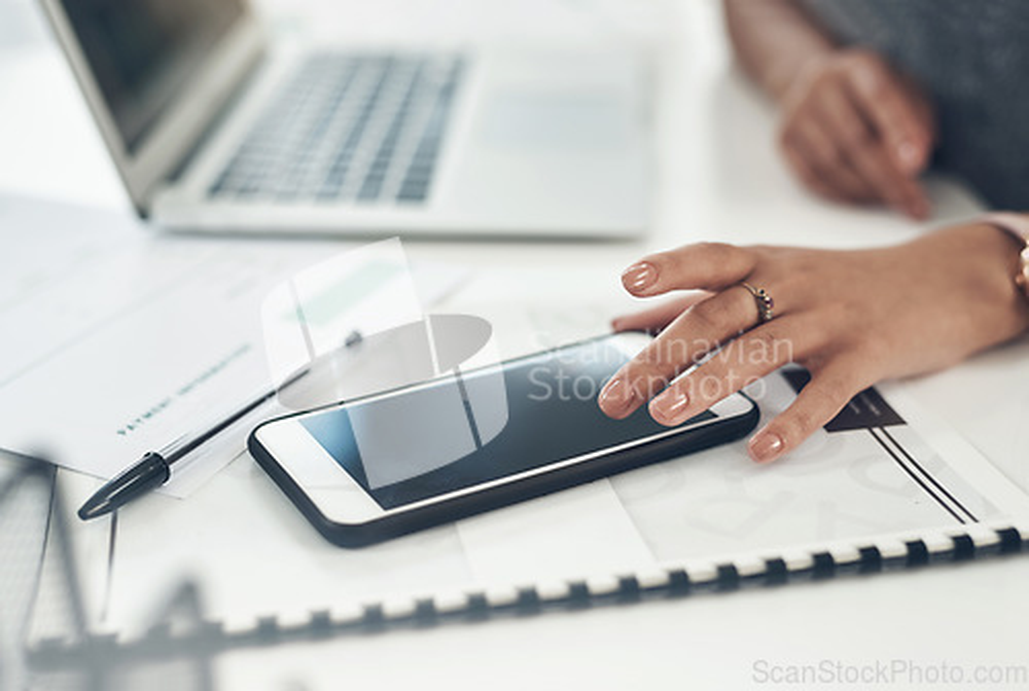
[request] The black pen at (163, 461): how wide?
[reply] The black pen at (163, 461): about 8 millimetres.
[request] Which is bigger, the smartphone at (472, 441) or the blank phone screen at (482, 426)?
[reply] The smartphone, in real size.
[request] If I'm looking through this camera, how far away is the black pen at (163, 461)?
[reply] Looks like 388 millimetres.
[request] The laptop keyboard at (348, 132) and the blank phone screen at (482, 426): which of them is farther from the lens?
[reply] It would be the laptop keyboard.
